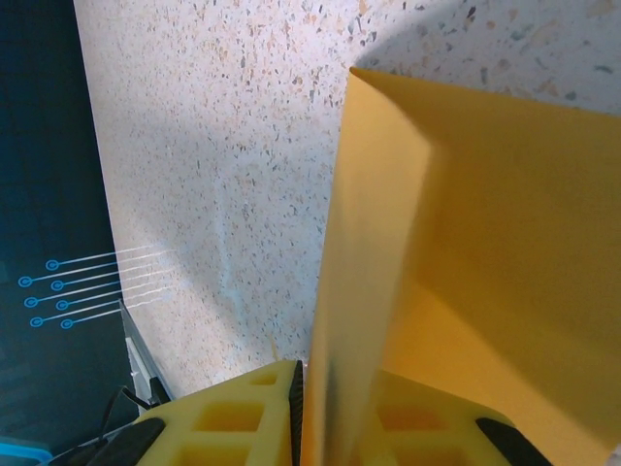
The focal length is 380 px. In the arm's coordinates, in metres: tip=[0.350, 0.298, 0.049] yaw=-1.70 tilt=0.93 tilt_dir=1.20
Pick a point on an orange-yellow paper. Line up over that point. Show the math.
Orange-yellow paper: at (471, 276)
Going straight down, the gripper lands at: (403, 336)
Offset right in the image ≈ 0.018 m
Offset up in the image ≈ 0.025 m
Image right, in the arm's axes = (cos(yaw), sin(yaw)) = (cos(-1.70), sin(-1.70)) = (-0.129, -0.992)
Image up, in the arm's axes = (-sin(yaw), cos(yaw)) = (0.992, -0.129)
Move = offset right · image right + offset up · image up = 0.018 · (-0.129, -0.992) + 0.025 · (0.992, -0.129) = (0.022, -0.021) m
Target = tip + move = (0.350, 0.298) + (0.022, -0.021) = (0.372, 0.277) m
Distance to move = √(0.022² + (-0.021)²) = 0.030 m
Lined up before moving (within 0.02 m)? 0.030 ≥ 0.02, so no
